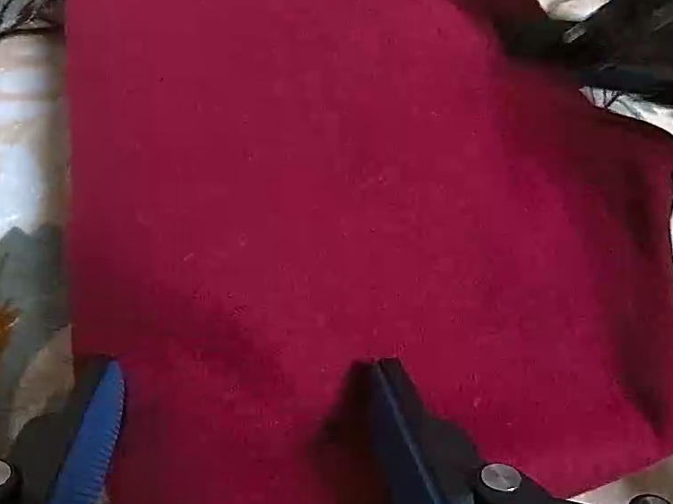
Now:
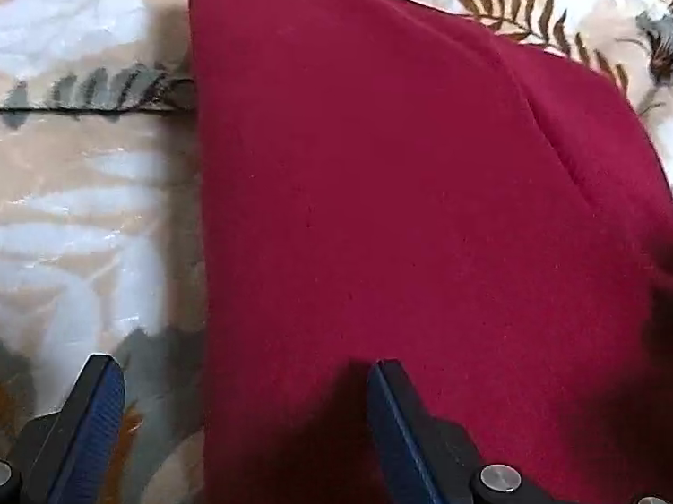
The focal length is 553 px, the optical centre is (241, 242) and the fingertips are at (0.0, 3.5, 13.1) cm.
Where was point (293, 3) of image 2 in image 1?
out of view
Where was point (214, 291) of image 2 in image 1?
[88, 185]
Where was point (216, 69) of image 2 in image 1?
out of view
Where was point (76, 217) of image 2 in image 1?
out of view
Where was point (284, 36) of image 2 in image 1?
out of view
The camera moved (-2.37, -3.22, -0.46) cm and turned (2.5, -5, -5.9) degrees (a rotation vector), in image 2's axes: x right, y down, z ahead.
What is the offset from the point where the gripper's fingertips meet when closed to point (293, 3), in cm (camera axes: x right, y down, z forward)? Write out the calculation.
Match in image 1: out of view, so can't triangulate
Depth ≈ 19.3 cm
Right of the camera ≈ 1.9 cm
Down from the camera ≈ -9.0 cm
From the fingertips = (right, down, depth) - fingertips = (1.9, -9.0, 19.3) - (0.0, 3.5, 13.1) = (1.9, -12.5, 6.2) cm
Would closing now pinch that exact spot? no
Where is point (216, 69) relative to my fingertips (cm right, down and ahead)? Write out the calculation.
Match in image 1: out of view, so can't triangulate
Depth ≈ 17.9 cm
Right of the camera ≈ -0.9 cm
Down from the camera ≈ -5.8 cm
From the fingertips = (right, down, depth) - fingertips = (-0.9, -5.8, 17.9) - (0.0, 3.5, 13.1) = (-0.9, -9.3, 4.8) cm
Would closing now pinch that exact spot? no
